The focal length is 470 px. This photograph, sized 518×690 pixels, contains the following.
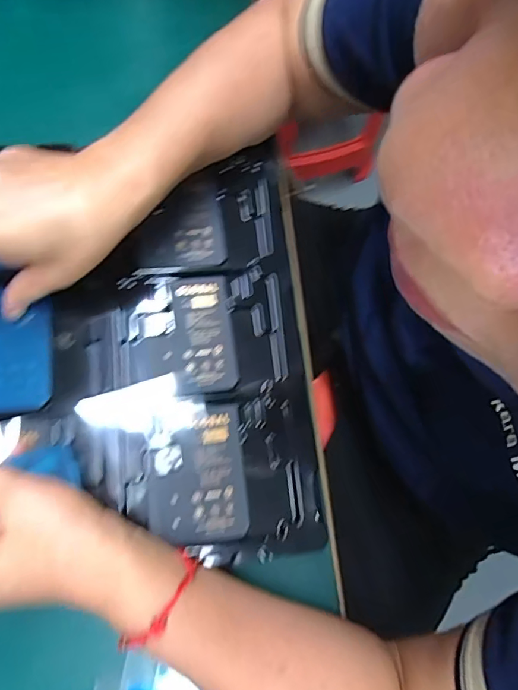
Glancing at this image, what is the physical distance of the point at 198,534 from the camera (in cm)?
31.3

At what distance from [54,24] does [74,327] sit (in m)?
0.327

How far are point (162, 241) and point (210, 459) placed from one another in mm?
169

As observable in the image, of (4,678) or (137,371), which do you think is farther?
(4,678)

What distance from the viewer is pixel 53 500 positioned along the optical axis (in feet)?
0.814

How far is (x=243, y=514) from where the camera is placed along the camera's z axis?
32.2 centimetres

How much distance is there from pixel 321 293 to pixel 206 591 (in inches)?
13.91

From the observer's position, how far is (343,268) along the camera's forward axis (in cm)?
54.4

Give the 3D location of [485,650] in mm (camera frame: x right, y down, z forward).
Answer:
(121, 164, 250)

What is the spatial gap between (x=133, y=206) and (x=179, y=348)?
106 mm

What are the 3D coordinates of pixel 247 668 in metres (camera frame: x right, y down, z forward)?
(-0.006, 0.176, 0.254)

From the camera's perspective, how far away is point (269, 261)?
367 millimetres

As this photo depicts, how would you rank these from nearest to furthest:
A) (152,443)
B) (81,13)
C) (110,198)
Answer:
(110,198)
(152,443)
(81,13)

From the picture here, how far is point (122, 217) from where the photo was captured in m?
0.295

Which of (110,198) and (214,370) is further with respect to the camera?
(214,370)

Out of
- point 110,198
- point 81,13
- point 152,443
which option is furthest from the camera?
point 81,13

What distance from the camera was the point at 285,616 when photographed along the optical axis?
0.284m

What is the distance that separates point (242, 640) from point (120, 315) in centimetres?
22.6

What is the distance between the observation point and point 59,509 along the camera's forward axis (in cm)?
24.6

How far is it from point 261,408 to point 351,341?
0.162 meters

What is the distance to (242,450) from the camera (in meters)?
0.335

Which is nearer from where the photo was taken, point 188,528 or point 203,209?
point 188,528

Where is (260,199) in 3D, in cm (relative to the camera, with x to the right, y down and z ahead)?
(0.1, -12.0, 38.4)
